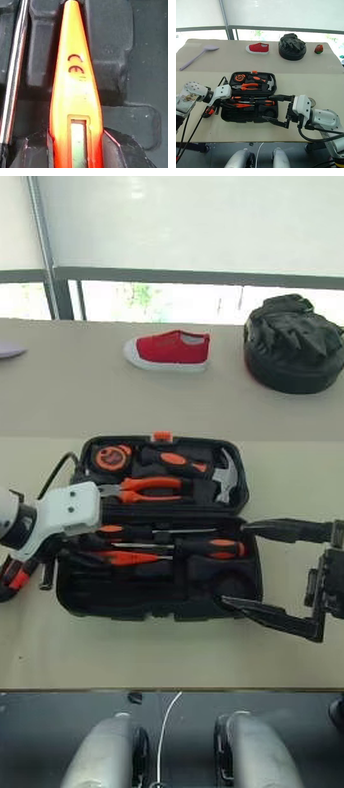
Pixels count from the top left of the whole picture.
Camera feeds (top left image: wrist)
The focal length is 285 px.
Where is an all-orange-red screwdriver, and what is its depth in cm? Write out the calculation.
Location: (73, 130)
Edges: (50, 129), (102, 128)
Span in pixels = sqrt((102 - 50)^2 + (129 - 128)^2) = 52 px
Physical span ≈ 1.7 cm
Depth = focal length * physical span / span in pixels = 285 * 1.7 / 52 = 9.3 cm
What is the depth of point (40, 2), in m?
0.11
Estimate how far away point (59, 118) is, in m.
0.09
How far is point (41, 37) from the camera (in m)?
0.11
